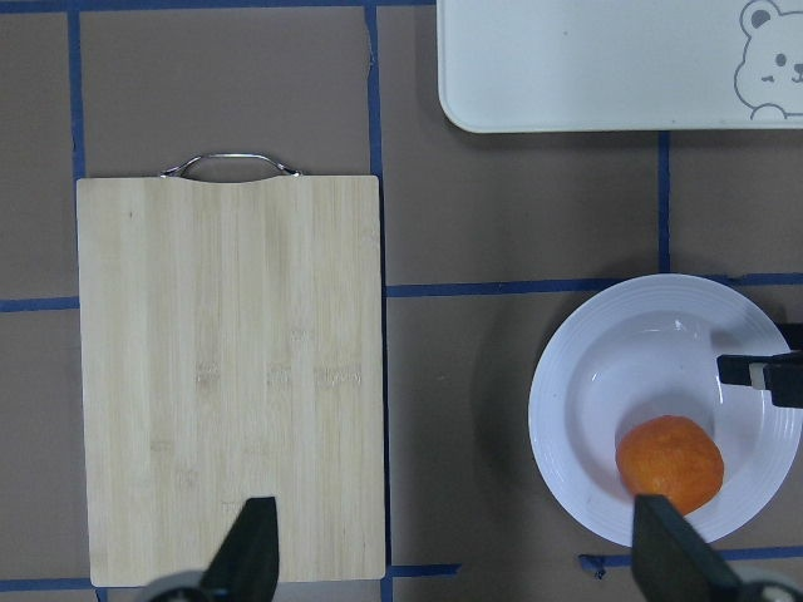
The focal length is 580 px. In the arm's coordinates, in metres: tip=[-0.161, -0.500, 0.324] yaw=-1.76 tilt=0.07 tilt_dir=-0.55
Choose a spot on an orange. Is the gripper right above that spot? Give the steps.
Orange: at (668, 457)
Going straight down, the gripper lands at: (409, 358)
Gap right in the picture ≈ 0.189 m
Gap up in the picture ≈ -0.069 m
Picture right, in the arm's axes = (cos(yaw), sin(yaw)) = (cos(-1.76), sin(-1.76)) = (-0.188, -0.982)
Picture up, in the arm's axes = (-sin(yaw), cos(yaw)) = (0.982, -0.188)
Move = gap right × picture right + gap up × picture up = 0.189 × (-0.188, -0.982) + (-0.069) × (0.982, -0.188) = (-0.103, -0.173) m
New position = tip + move = (-0.161, -0.500) + (-0.103, -0.173) = (-0.264, -0.673) m
Distance to move = √((-0.103)² + (-0.173)²) = 0.201 m
Lined up (within 0.02 m)? 0.201 ≥ 0.02, so no
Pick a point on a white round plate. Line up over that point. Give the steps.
White round plate: at (631, 358)
Going straight down, the gripper lands at: (409, 358)
Gap right in the picture ≈ 0.186 m
Gap up in the picture ≈ -0.002 m
Picture right, in the arm's axes = (cos(yaw), sin(yaw)) = (cos(-1.76), sin(-1.76)) = (-0.188, -0.982)
Picture up, in the arm's axes = (-sin(yaw), cos(yaw)) = (0.982, -0.188)
Move = gap right × picture right + gap up × picture up = 0.186 × (-0.188, -0.982) + (-0.002) × (0.982, -0.188) = (-0.037, -0.182) m
New position = tip + move = (-0.161, -0.500) + (-0.037, -0.182) = (-0.198, -0.682) m
Distance to move = √((-0.037)² + (-0.182)²) = 0.186 m
Lined up before moving (within 0.02 m)? 0.186 ≥ 0.02, so no
